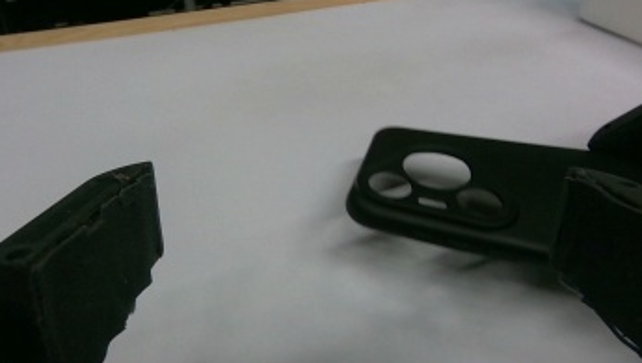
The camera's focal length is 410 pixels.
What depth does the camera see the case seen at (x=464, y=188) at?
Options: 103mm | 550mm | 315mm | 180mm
180mm
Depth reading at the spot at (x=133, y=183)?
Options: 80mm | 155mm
80mm
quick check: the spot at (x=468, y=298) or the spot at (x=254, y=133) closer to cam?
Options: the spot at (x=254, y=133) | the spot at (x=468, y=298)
the spot at (x=468, y=298)
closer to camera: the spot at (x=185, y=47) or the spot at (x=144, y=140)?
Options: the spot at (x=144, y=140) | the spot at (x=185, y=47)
the spot at (x=144, y=140)
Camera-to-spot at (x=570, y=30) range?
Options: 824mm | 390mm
390mm
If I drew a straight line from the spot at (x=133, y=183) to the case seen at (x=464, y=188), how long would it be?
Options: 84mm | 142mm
142mm
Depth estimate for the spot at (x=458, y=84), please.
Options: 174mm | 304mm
304mm
